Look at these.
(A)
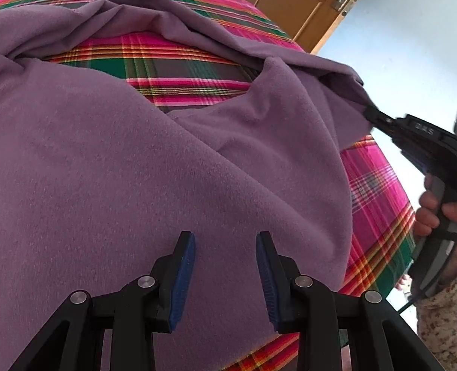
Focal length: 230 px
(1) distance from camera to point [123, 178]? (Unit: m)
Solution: Around 0.126 m.
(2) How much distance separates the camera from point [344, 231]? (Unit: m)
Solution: Around 0.162 m.
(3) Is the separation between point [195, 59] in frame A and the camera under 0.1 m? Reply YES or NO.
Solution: NO.
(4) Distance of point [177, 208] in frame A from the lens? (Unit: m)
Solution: Around 0.132 m.
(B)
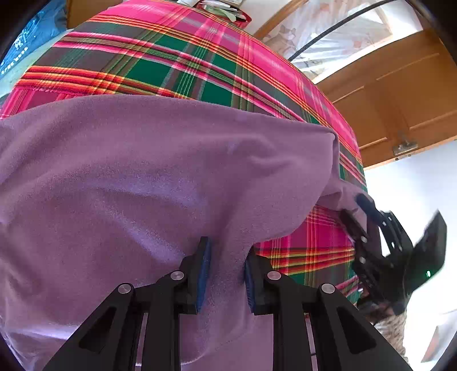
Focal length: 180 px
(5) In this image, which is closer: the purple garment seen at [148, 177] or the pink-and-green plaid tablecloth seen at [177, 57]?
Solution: The purple garment.
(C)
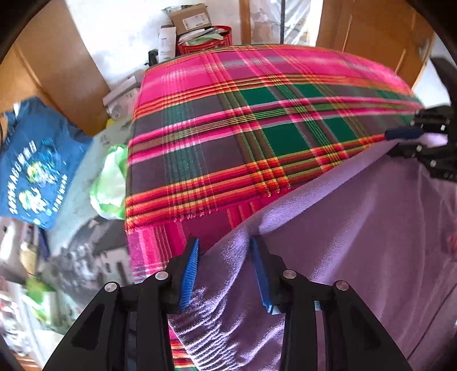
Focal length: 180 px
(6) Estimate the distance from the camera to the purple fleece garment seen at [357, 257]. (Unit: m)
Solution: Around 0.109 m.
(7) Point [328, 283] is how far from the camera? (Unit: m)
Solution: Around 0.105 m.
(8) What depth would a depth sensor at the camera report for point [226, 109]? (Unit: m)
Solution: Around 0.179 m.
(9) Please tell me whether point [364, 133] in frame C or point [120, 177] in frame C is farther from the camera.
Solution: Point [120, 177] in frame C.
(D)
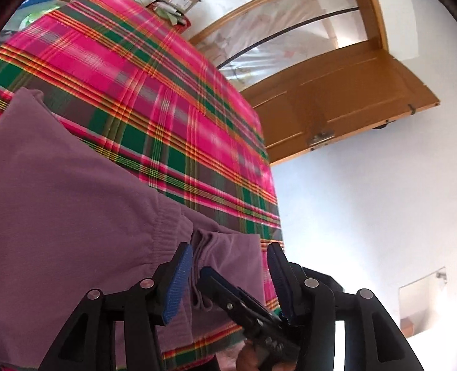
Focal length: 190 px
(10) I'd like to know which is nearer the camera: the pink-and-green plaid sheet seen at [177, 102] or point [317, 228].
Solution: The pink-and-green plaid sheet seen at [177, 102].
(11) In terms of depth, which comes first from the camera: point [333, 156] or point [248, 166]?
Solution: Point [248, 166].
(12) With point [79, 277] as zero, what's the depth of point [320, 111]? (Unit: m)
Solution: Around 1.049 m.
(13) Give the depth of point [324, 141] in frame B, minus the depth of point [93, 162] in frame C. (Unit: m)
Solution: -0.151 m.
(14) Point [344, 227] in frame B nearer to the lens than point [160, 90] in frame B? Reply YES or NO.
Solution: NO.
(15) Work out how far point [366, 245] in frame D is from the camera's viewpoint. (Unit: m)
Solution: Around 0.926 m.
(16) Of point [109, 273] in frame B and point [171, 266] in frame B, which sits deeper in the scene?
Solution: Point [171, 266] in frame B.
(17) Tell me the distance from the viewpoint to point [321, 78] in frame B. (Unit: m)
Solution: Around 1.221 m.
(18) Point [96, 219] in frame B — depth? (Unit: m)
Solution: Around 0.085 m.
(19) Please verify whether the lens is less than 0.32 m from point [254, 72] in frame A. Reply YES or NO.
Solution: YES.
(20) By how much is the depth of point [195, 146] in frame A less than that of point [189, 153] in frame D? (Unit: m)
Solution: 0.162 m.
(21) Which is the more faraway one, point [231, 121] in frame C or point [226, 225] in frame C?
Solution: Point [231, 121] in frame C.
